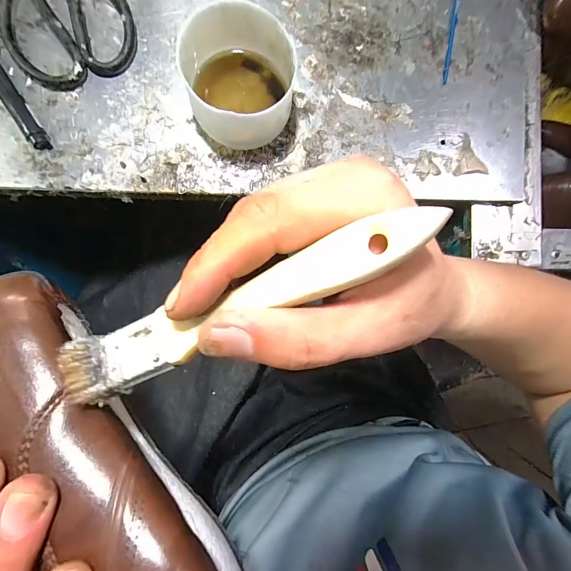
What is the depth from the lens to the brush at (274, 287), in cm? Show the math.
Edges: (63, 381), (450, 218)
True span across the line of sight ≈ 14.7 cm
Apparent span = √((450 − 63)² + (381 − 218)²) = 420 px
Focal length ≈ 320 px
Distance from the camera = focal length × true span / apparent span = 320 × 14.7 / 420 = 11.2 cm
